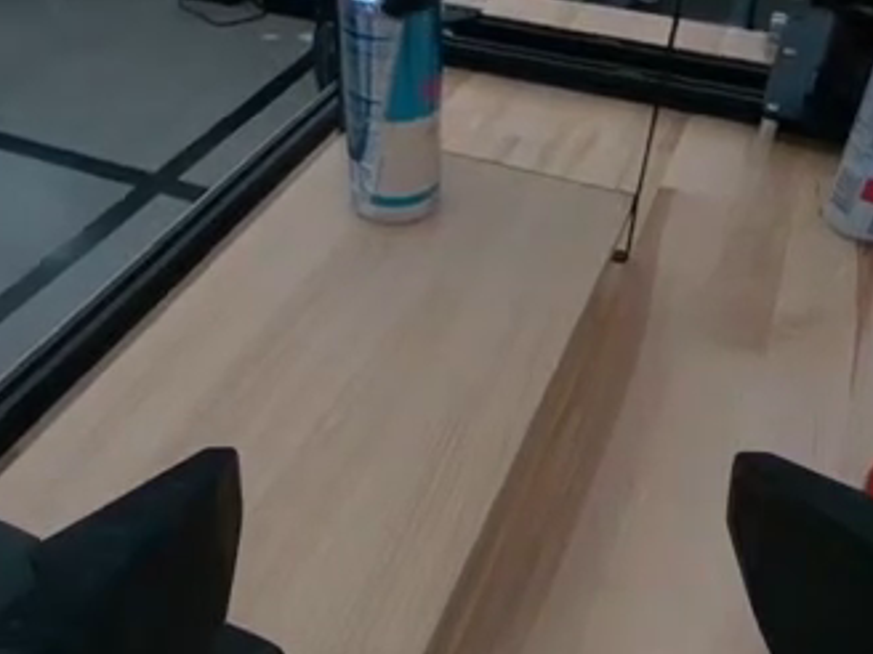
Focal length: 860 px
Prompt: Which side of the fingers is the canned beverage located at (389, 46) on, and how far over (centimeters)? Roughly is fine. Count right as positive.
Response: -3

Prompt: Would moving the gripper 20 centimeters in its pointing direction leave it still before the canned beverage located at (389, 46)? Answer yes or no.
Response: Yes.

